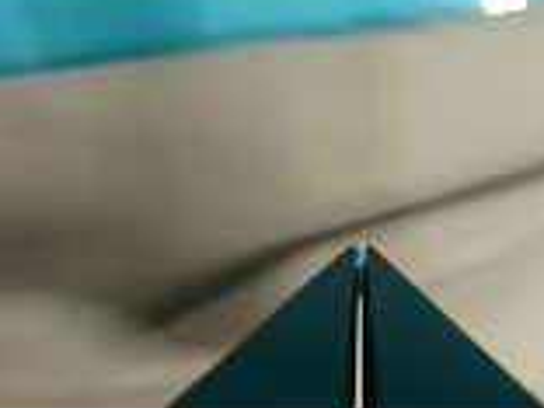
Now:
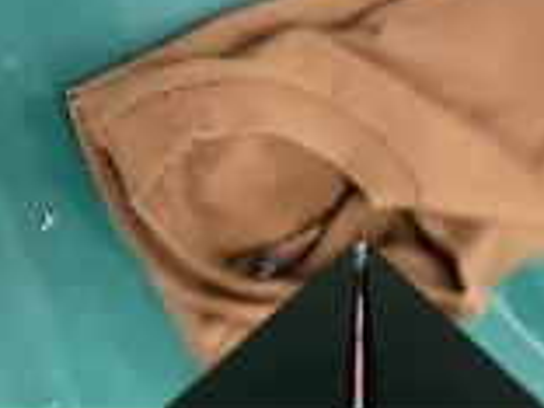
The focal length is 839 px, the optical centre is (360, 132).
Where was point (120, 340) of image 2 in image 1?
out of view
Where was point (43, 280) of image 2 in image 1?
out of view
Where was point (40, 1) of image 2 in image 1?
out of view
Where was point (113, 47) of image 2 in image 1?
out of view
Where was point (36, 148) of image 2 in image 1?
out of view
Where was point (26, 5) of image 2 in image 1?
out of view
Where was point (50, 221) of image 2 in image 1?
out of view
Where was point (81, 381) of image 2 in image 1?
out of view
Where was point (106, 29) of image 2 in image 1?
out of view
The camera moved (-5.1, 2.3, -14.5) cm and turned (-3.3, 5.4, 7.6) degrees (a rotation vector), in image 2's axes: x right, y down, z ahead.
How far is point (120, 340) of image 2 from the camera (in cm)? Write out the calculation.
Match in image 1: out of view, so can't triangulate
Depth by eye ~ 34.7 cm
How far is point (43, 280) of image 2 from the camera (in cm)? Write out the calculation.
Match in image 1: out of view, so can't triangulate
Depth by eye ~ 33.0 cm
